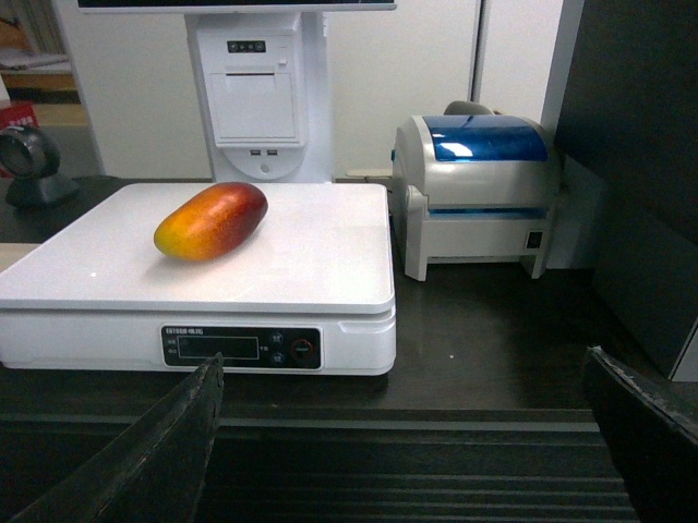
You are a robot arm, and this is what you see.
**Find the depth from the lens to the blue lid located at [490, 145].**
Seen from the camera, the blue lid located at [490, 145] lies at a depth of 0.485 m.

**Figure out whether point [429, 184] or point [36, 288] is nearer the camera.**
Depth-wise, of point [36, 288] and point [429, 184], the nearer is point [36, 288].

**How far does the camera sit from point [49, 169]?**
From the viewpoint of this photo, point [49, 169] is 0.755 m away.

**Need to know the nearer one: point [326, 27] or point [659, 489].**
Looking at point [326, 27] and point [659, 489], what sits nearer the lens is point [659, 489].

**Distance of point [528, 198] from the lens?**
The distance between the lens and point [528, 198] is 0.489 m.

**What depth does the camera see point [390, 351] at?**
Point [390, 351] sits 0.379 m from the camera.

